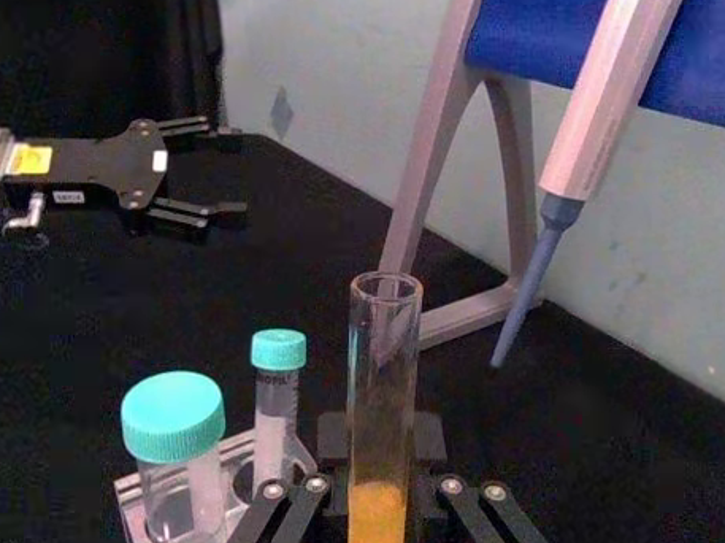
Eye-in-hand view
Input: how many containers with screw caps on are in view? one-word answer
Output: Two
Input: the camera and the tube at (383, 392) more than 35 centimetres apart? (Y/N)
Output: N
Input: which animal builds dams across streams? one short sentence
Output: Beavers build dams across streams.
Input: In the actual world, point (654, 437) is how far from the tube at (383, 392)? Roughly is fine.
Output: 31 centimetres
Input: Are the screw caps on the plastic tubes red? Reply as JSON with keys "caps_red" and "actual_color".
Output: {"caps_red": false, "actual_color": "turquoise"}
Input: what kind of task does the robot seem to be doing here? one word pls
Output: Labwork
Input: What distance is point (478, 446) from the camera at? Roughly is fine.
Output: 37 centimetres
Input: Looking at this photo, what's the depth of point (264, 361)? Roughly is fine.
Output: 24 centimetres
